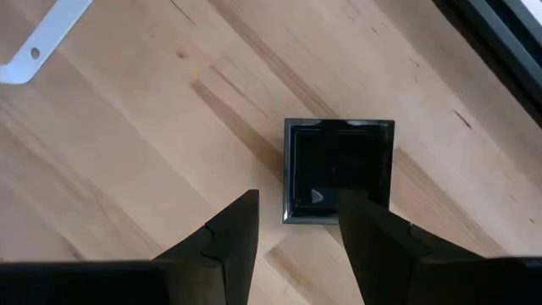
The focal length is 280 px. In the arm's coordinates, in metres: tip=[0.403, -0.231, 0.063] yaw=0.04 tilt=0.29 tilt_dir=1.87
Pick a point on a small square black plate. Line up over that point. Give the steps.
Small square black plate: at (337, 149)
Spot straight below the gripper: (300, 175)
Gap right in the image ~ 0.022 m
Gap up in the image ~ 0.016 m
Image right, in the arm's axes = (cos(yaw), sin(yaw)) = (cos(0.04), sin(0.04)) = (0.999, 0.040)
Image up, in the arm's axes = (-sin(yaw), cos(yaw)) = (-0.040, 0.999)
Move = gap right * image right + gap up * image up = 0.022 * (0.999, 0.040) + 0.016 * (-0.040, 0.999) = (0.021, 0.017) m
New position = tip + move = (0.403, -0.231) + (0.021, 0.017) = (0.424, -0.214) m
Distance to move = sqrt(0.021**2 + 0.017**2) = 0.027 m
Already lined up (within 0.02 m)? 0.027 >= 0.02, so no
